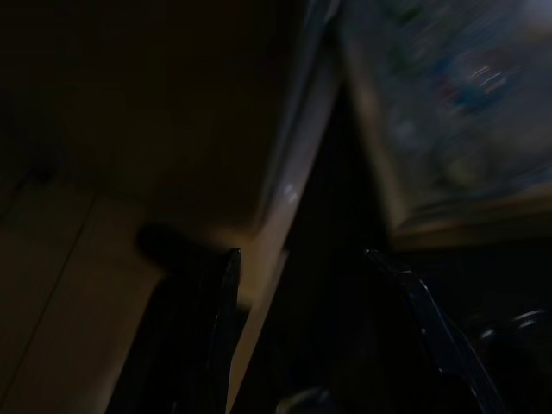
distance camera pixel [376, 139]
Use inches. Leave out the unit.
19.9
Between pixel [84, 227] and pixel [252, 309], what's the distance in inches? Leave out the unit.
12.1
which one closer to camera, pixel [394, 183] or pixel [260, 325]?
pixel [394, 183]
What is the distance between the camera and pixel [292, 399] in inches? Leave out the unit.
20.6
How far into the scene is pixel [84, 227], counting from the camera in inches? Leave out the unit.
22.7
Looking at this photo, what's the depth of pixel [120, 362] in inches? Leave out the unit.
21.1
